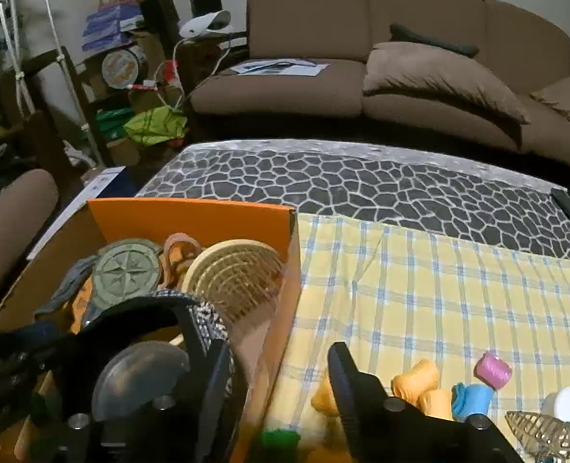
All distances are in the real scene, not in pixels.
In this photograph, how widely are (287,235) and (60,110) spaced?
1.612 m

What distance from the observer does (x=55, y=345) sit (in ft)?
0.417

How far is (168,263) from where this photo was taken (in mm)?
231

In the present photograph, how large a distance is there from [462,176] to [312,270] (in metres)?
0.308

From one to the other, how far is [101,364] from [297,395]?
0.144 meters

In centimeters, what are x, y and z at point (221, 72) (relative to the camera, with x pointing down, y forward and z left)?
(-62.9, 102.0, 24.1)

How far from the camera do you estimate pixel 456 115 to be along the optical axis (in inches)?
28.51

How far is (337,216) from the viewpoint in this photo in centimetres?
33.7

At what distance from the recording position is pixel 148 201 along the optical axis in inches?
9.62

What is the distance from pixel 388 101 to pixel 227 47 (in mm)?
769

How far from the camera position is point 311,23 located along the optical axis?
1143 millimetres

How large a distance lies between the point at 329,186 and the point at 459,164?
0.242 meters

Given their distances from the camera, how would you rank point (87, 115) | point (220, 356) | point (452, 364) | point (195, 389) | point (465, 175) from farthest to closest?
point (87, 115)
point (465, 175)
point (452, 364)
point (220, 356)
point (195, 389)

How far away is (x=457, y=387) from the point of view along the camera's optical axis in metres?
0.176

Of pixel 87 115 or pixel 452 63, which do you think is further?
pixel 87 115

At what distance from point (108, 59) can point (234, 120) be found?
0.906 meters

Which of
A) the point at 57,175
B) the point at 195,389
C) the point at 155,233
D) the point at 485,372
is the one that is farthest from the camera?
the point at 57,175

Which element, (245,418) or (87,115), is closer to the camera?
(245,418)

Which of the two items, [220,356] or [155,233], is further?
[155,233]

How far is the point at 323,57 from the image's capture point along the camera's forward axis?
1.211 m

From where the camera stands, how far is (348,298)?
0.839 ft

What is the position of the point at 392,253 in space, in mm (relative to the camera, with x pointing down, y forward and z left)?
(21, 294, -112)

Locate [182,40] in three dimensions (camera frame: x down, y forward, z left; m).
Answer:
(-0.773, 0.949, 0.391)
